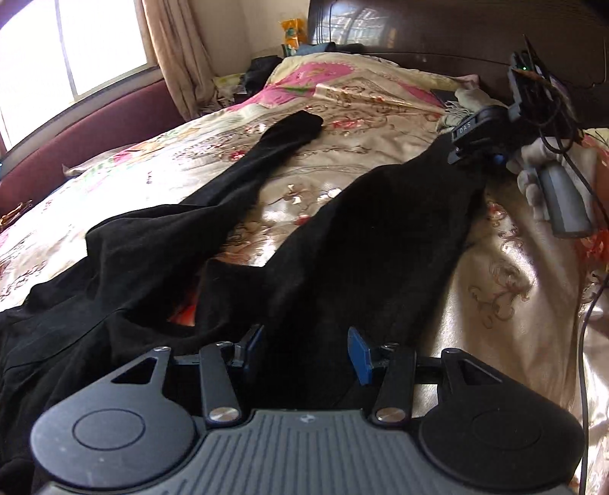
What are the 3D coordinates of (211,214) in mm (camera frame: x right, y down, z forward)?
(-108, -56, 303)

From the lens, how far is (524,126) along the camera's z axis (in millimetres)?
195

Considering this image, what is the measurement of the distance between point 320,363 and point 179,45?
7.338 ft

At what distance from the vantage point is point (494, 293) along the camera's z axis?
7.32 inches

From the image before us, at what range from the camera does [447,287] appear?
0.197 metres

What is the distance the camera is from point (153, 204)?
1.337 ft

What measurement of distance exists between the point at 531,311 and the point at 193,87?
222.0cm

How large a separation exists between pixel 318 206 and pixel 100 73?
93.08 inches

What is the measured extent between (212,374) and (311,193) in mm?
296

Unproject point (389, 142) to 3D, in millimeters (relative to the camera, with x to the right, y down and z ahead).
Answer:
(145, -219, 463)

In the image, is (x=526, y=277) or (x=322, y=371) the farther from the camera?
(x=526, y=277)

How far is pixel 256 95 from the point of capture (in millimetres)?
987

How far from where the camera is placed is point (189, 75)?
1.596 m

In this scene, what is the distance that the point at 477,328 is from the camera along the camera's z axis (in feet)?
0.547

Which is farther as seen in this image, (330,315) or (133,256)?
(133,256)

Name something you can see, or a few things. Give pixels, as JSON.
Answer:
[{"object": "dark headboard", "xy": [437, 34]}]

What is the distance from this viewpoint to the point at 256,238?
28.9cm
